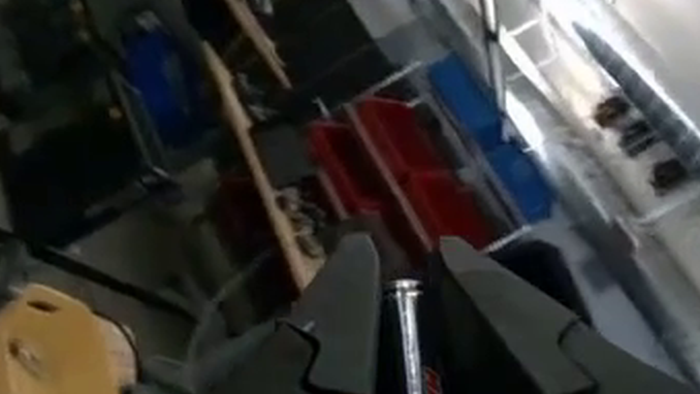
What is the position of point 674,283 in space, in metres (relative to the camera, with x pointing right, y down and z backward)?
(1.843, 0.490, -3.845)

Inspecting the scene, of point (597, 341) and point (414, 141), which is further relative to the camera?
point (414, 141)

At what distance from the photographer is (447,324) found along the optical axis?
0.307 ft

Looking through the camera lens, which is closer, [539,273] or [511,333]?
[511,333]

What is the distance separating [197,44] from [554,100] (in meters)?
2.300

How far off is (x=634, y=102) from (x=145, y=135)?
2.768 m

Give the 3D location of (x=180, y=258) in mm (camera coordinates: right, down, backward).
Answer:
(-893, 322, -3542)

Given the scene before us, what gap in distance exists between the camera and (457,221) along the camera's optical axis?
360.0 cm

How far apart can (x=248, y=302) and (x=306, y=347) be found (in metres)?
3.036

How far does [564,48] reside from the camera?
4.295m

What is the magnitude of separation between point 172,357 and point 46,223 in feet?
2.875

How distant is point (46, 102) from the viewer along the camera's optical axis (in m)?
2.564

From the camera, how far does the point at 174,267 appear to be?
343.2 centimetres

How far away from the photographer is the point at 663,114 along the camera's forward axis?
3595 millimetres

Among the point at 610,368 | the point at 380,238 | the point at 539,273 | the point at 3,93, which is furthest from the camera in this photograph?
the point at 380,238

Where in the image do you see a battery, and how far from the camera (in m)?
[407,372], 0.089 m

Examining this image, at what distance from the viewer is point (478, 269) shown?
0.093 m

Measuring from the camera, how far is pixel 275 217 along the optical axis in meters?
2.714
